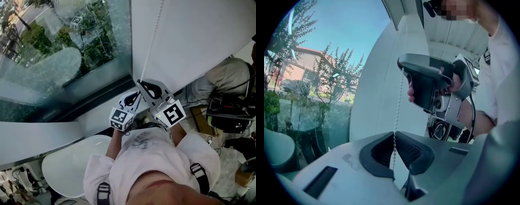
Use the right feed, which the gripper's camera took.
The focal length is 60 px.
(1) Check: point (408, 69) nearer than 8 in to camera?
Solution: Yes
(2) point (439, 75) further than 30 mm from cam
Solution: Yes
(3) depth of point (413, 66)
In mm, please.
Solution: 90
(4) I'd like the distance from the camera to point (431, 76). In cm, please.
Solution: 8.6
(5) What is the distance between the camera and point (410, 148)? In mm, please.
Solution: 65
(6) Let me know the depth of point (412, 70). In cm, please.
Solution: 10.0
